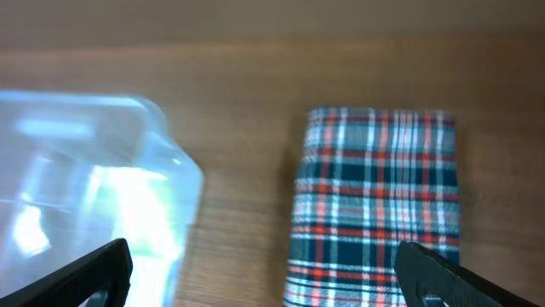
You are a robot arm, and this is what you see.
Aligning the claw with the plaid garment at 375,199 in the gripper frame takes 96 mm to the right and 73 mm down.
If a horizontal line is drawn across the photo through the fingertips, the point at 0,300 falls below it.
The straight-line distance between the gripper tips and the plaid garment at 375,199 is 185 mm.
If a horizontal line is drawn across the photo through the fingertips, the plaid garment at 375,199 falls above it.
